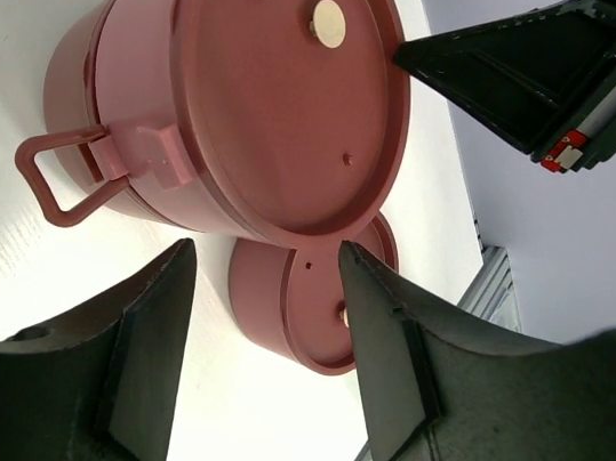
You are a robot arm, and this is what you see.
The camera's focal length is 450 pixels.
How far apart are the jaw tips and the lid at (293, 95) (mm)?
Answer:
71
